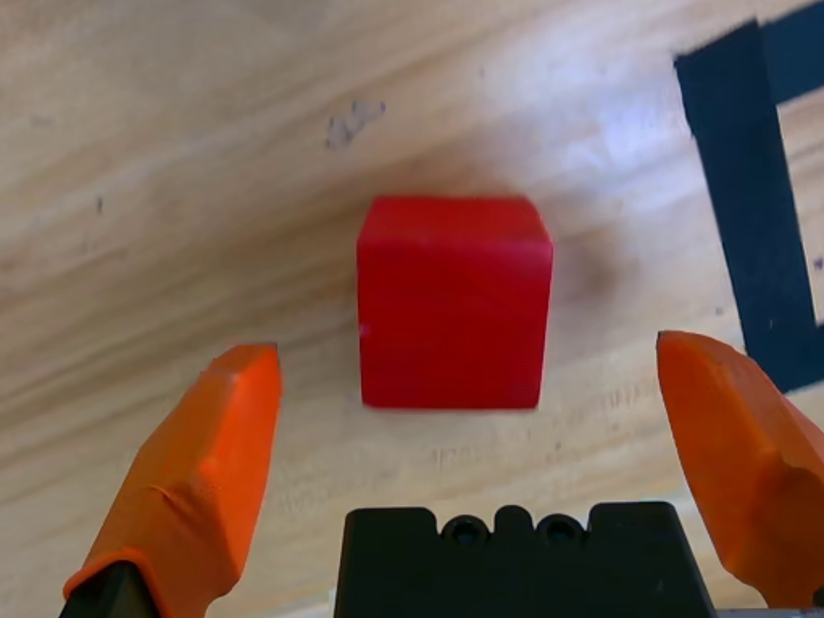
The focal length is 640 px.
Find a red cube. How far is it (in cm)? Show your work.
Position in the image: (452, 300)
Opposite edges: (358, 302), (549, 302)
Size in the image = 549 - 358 = 191 px
Physical size ~ 3.9 cm
Distance from the camera = focal length * physical size / size in the image = 640 * 3.9 / 191 = 13.1 cm
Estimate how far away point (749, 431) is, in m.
0.10
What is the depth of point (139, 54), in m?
0.15
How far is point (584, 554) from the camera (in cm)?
7.4
